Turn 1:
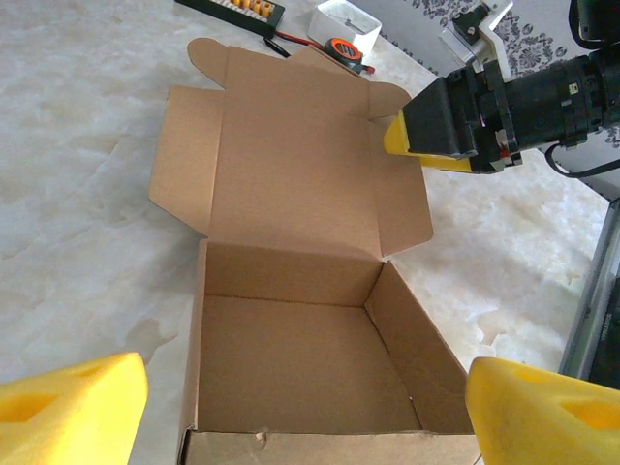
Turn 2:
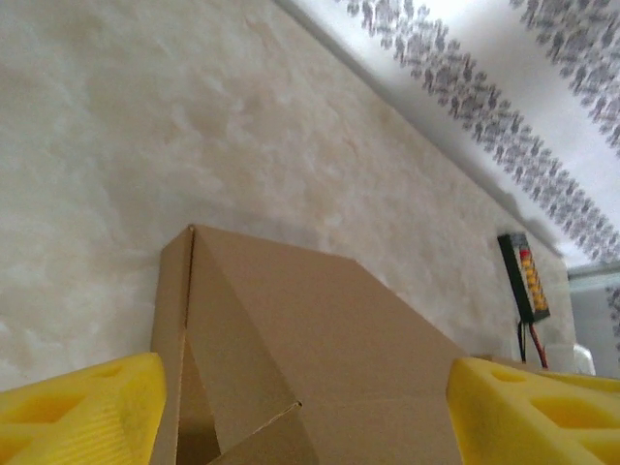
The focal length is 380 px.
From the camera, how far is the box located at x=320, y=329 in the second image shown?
Roughly 177 mm.
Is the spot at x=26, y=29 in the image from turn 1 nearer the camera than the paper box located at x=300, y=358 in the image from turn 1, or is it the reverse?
The paper box located at x=300, y=358 in the image from turn 1.
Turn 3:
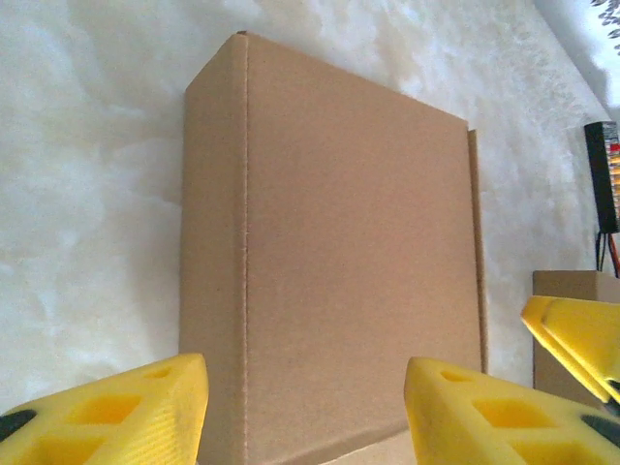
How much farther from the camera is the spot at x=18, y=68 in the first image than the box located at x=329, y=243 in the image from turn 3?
226 mm.
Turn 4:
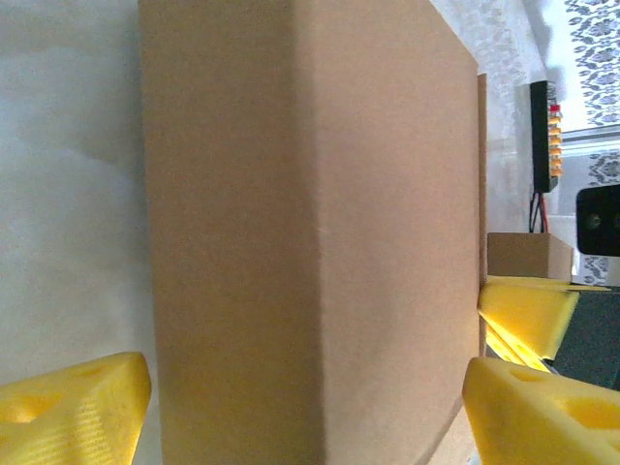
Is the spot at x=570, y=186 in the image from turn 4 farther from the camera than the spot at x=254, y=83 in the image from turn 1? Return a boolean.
True
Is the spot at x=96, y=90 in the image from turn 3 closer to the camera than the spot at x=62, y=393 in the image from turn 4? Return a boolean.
False
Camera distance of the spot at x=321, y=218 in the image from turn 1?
Roughly 308 mm.
